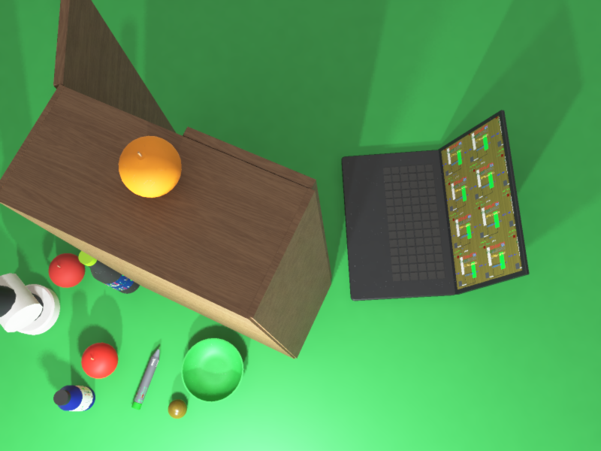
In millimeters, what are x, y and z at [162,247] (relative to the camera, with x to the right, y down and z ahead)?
(-173, 28, 778)

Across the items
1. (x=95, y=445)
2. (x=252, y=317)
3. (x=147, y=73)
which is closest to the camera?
(x=252, y=317)

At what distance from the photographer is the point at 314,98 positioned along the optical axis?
149.3cm

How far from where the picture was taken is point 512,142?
4.659ft

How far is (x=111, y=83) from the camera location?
1046 mm

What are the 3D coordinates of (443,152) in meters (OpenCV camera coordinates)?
(0.323, -0.165, 1.398)

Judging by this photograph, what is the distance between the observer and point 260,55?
153.9 centimetres

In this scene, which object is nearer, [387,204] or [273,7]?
[387,204]

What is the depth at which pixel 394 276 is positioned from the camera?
4.401 ft

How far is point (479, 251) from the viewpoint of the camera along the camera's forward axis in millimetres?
1262

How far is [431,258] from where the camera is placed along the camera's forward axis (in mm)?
1345

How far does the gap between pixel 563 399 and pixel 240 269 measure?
0.84 m

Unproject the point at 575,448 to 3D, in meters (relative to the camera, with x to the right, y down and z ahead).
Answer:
(0.543, 0.441, 1.227)

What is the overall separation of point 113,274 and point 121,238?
1.650 ft

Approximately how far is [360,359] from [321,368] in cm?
8.6

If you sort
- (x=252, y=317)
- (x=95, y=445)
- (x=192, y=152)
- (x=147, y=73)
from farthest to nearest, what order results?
1. (x=147, y=73)
2. (x=95, y=445)
3. (x=192, y=152)
4. (x=252, y=317)

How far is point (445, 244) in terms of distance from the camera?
1.35 meters

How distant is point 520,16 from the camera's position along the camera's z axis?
151.1 centimetres

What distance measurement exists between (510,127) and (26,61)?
3.981 feet

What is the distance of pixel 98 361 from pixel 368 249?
0.62 metres

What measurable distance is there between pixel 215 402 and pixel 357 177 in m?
0.58

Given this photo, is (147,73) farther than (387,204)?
Yes
